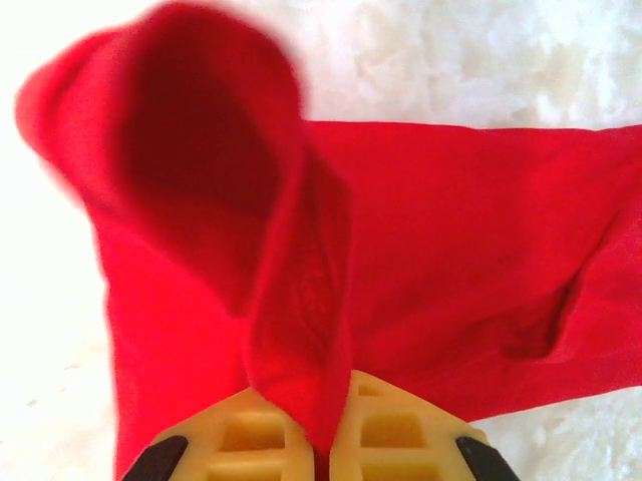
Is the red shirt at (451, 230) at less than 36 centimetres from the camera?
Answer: Yes
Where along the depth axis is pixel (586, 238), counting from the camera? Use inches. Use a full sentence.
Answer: Pixel (586, 238) sits 9.9 inches from the camera.
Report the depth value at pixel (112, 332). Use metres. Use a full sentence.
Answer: Pixel (112, 332) lies at roughly 0.173 metres from the camera.
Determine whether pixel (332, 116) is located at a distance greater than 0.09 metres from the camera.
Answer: Yes
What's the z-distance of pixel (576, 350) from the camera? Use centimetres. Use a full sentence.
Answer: Pixel (576, 350) appears at a camera distance of 25.0 centimetres.
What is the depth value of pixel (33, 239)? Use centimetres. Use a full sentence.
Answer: The camera is separated from pixel (33, 239) by 15.9 centimetres.
